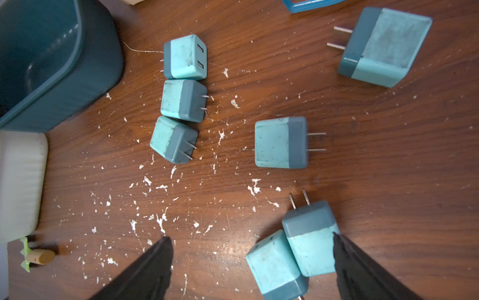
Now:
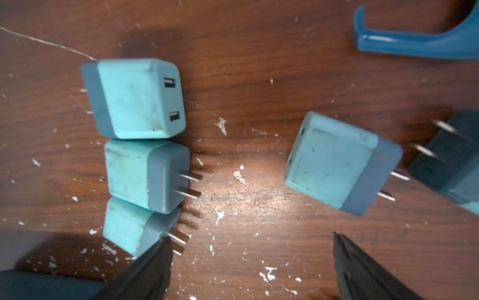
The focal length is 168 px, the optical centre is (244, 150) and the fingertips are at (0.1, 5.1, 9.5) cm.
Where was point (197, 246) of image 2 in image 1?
[205, 166]
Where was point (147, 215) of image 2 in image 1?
[177, 124]
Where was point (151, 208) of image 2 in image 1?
[180, 114]
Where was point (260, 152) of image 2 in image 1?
[247, 84]
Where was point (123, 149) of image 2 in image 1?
[173, 80]
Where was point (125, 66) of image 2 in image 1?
[181, 38]
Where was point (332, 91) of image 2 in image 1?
[284, 38]
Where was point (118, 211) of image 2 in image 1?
[162, 121]
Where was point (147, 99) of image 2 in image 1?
[188, 50]
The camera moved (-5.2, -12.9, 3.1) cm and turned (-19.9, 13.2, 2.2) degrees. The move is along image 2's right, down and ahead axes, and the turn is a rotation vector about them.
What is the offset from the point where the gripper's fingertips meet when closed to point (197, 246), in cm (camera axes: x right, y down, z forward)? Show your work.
Same point in image 1: (205, 166)
Lens distortion: small
Without the rotation = (205, 166) rotated by (19.9, -13.2, -2.2) degrees = (158, 108)
Parallax in y = 108 - 246 = -138 px
Pixels from centre = 108 - 150 = -42 px
Depth = (focal length * move down - pixels from centre * move ahead) / parallax = (168 * (-12.9) - (-42) * 3.1) / (-138) = (-2167.2 - (-130.2)) / (-138) = -2037 / (-138) = 14.8 cm
Right of the camera ≈ -4.1 cm
Down from the camera ≈ 7.8 cm
Offset = (right, down, depth) - fingertips = (-4.1, 7.8, 14.8) - (0.1, 5.1, 9.5) = (-4.2, 2.7, 5.3) cm
Between the fingers? no
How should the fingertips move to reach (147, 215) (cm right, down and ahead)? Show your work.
Same point in image 1: (177, 124)
Lens distortion: small
Without the rotation = (177, 124) rotated by (19.9, -13.2, -2.2) degrees = (110, 53)
Parallax in y = 53 - 215 = -162 px
Pixels from centre = 53 - 150 = -97 px
Depth = (focal length * move down - pixels from centre * move ahead) / parallax = (168 * (-12.9) - (-97) * 3.1) / (-162) = (-2167.2 - (-300.7)) / (-162) = -1866.5 / (-162) = 11.5 cm
Right of the camera ≈ -6.7 cm
Down from the camera ≈ 4.1 cm
Offset = (right, down, depth) - fingertips = (-6.7, 4.1, 11.5) - (0.1, 5.1, 9.5) = (-6.8, -1.0, 2.0) cm
Between the fingers? no
